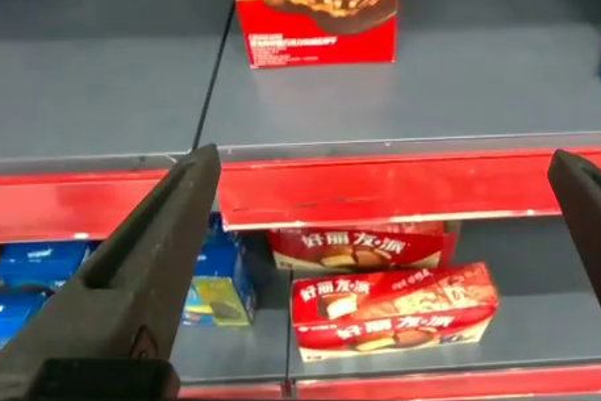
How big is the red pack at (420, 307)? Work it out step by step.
Actual span ≈ 23.9 cm
Edge pixels: (292, 321), (499, 299)
Span in the image = sqrt((499 - 292)^2 + (321 - 299)^2) = 208 px
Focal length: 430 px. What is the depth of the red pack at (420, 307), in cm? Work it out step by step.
Distance from the camera = focal length * actual span / span in the image = 430 * 23.9 / 208 = 49.4 cm
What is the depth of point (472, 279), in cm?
51.2
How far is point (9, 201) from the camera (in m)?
0.230
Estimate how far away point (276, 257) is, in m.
0.611
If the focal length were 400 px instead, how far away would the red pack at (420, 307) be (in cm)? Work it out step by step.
Distance from the camera = focal length * actual span / span in the image = 400 * 23.9 / 208 = 46.0 cm
